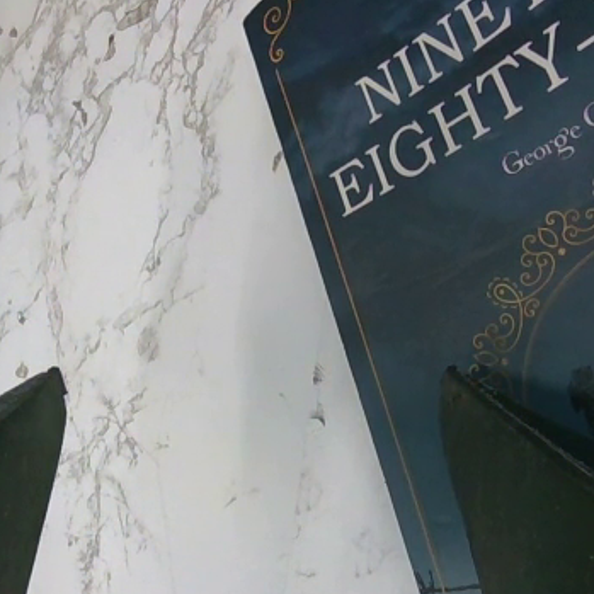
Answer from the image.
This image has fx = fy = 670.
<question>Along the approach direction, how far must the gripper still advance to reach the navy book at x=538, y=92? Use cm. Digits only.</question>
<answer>4.6</answer>
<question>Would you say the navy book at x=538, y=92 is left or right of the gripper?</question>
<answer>right</answer>
